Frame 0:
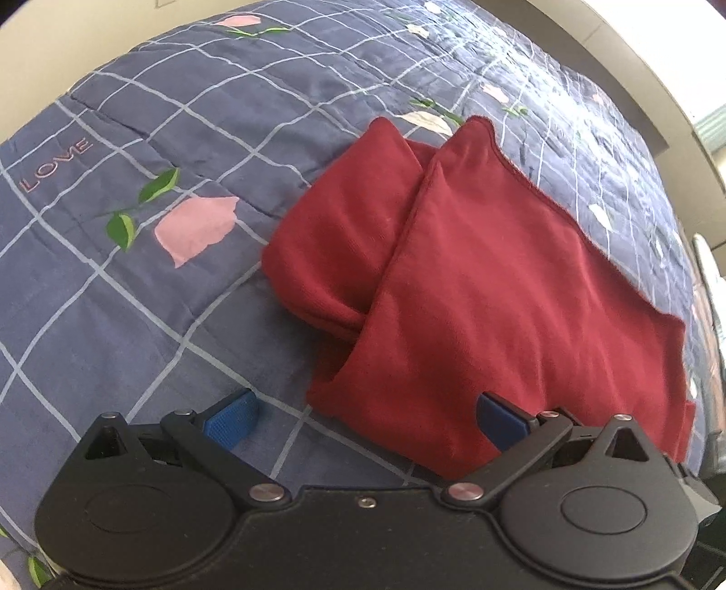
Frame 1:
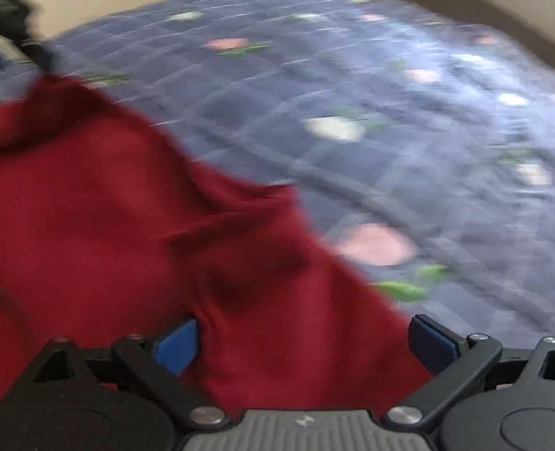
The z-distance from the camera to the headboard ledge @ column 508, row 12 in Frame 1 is 92.8 cm.
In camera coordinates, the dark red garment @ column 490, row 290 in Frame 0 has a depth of 18.6 cm.
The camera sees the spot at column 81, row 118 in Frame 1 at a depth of 24.3 cm.
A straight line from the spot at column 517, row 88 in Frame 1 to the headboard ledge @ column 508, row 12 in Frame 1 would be 85.8 cm long.
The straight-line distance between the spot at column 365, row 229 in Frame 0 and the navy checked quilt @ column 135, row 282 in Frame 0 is 11.7 cm.
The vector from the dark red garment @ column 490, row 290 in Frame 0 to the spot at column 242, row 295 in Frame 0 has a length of 13.4 cm.
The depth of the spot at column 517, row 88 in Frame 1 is 51.1 cm.
